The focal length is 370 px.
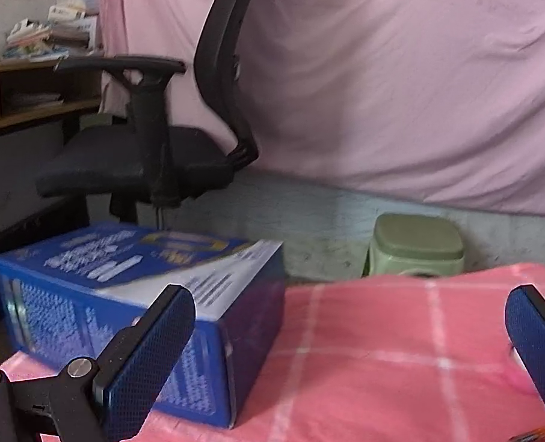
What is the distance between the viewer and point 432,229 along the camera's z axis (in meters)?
0.924

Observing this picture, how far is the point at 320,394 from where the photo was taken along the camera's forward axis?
0.212 meters

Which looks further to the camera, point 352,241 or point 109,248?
point 352,241

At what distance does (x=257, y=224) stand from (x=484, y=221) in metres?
0.733

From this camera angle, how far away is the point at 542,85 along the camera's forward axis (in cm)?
75.1

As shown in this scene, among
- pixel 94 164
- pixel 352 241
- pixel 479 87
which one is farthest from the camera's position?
pixel 352 241

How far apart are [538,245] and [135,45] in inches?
58.18

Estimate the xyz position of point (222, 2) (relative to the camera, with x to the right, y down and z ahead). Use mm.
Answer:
(-152, -547, 819)

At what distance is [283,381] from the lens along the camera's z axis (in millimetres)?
226

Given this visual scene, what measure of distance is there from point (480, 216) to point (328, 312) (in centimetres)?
90.9

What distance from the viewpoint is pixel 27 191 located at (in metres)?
1.130

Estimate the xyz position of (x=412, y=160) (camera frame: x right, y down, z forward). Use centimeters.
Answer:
(38.4, -16.7, 95.5)

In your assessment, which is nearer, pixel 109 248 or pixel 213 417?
pixel 213 417

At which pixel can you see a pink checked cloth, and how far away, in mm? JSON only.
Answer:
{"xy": [357, 409], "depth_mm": 198}

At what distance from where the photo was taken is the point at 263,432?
185 mm

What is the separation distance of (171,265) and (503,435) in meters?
0.232

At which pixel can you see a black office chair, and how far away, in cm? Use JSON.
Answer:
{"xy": [151, 143], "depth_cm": 60.4}

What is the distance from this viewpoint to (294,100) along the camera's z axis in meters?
0.995

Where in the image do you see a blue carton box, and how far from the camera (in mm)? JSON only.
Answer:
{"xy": [88, 313], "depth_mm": 188}

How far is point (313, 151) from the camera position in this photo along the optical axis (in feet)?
3.391
